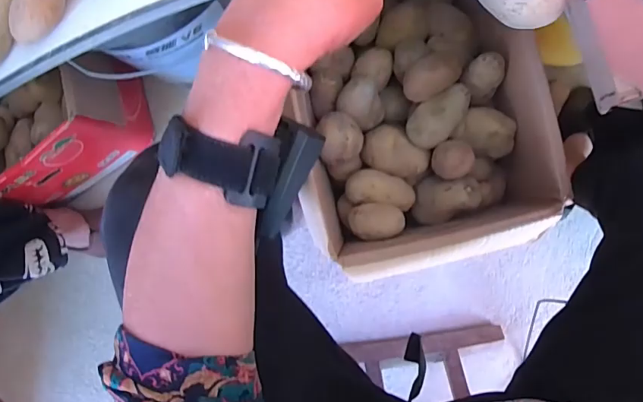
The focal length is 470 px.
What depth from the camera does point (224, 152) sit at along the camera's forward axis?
0.686 ft

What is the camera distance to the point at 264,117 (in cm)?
21.6

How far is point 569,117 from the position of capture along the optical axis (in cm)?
64.5

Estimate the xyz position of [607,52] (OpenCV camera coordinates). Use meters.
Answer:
(0.220, -0.118, 0.302)

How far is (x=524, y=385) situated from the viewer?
399mm

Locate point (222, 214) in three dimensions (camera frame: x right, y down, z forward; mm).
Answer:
(-48, 7, 219)

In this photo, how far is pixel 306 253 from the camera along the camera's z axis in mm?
743

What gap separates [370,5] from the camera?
0.23 meters

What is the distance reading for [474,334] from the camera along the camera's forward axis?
69.3 centimetres

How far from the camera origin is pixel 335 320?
739 millimetres

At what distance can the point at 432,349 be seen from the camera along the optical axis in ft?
2.28
